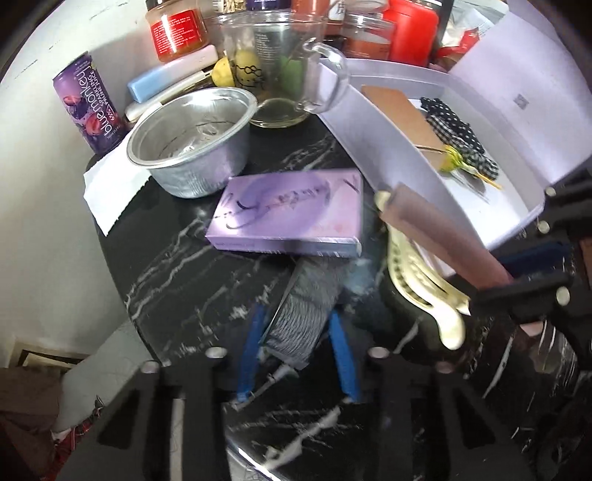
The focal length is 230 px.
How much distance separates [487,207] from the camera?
0.161m

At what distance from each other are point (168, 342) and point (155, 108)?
202mm

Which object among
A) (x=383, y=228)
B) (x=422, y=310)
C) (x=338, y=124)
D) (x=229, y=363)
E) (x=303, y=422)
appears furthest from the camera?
(x=338, y=124)

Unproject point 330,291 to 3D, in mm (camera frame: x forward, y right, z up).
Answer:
(115, 18, -21)

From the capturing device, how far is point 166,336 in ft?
0.392

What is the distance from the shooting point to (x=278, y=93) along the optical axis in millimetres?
154

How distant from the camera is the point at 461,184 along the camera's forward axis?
0.169 m

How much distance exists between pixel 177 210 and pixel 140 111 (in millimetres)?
167

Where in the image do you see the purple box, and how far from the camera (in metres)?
[292,214], 0.118 metres

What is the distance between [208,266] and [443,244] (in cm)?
13.0

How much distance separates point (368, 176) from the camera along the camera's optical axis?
0.165 meters

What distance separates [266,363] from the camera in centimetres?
11.6

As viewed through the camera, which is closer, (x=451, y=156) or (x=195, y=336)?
(x=195, y=336)

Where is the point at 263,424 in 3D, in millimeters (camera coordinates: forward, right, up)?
(100, -18, -99)

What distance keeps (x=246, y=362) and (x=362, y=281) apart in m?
0.088

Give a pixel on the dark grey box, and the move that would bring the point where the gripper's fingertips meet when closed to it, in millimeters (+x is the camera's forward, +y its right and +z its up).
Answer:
(306,310), offset (-24, 6, 6)

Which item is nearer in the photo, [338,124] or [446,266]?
[446,266]

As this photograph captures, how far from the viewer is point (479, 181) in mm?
173

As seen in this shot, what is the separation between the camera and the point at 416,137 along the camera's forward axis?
0.441 feet
